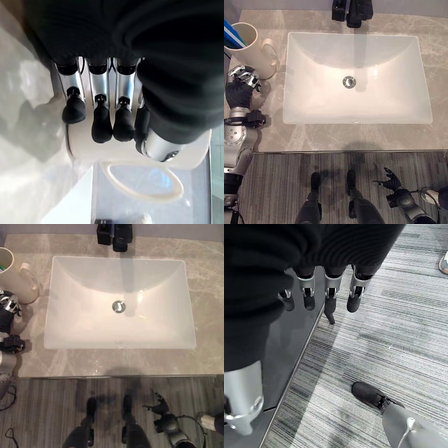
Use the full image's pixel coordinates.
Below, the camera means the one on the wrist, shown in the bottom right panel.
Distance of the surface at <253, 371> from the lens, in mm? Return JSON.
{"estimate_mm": 62}
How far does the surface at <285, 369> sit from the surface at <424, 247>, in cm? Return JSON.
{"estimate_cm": 78.6}
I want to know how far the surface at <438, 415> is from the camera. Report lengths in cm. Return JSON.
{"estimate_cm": 51.7}
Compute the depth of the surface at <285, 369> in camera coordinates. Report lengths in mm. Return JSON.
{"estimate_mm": 352}
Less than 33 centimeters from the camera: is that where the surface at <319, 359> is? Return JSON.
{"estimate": false}
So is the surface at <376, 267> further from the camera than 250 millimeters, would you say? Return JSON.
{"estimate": false}
